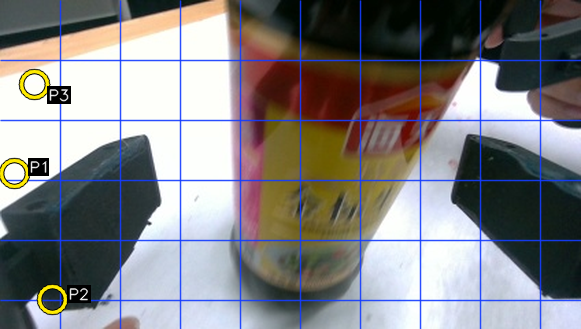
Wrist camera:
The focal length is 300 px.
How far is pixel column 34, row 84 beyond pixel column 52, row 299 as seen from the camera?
About 209 mm further away.
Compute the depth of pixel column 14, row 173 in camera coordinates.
It's 185 mm away.
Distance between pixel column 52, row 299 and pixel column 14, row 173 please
About 177 mm apart.
